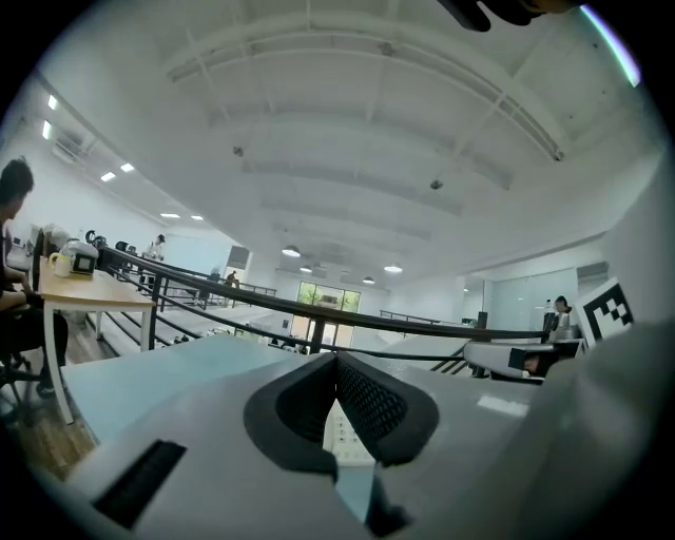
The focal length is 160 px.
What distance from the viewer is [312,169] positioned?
3.241 m

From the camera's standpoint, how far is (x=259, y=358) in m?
0.655

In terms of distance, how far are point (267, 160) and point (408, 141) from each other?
3.010 metres

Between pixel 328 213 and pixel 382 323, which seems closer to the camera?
pixel 382 323

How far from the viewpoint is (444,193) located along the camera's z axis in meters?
2.974

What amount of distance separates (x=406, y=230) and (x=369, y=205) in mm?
1535

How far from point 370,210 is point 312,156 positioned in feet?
6.868

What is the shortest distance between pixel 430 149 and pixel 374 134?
3.260 feet

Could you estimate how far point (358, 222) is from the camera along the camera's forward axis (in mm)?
4917

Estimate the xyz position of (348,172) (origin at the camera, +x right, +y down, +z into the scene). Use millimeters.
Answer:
(239, -2138, 3166)

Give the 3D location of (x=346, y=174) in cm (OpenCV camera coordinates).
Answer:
(19.6, -212.8, 323.6)

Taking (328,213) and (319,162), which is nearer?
(319,162)

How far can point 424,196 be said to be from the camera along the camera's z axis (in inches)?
129.03

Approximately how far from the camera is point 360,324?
917 millimetres

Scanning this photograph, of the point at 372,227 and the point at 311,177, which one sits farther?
the point at 372,227

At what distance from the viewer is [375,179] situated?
320.8 cm

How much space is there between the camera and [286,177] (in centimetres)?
359.5

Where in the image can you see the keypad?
(343, 430)
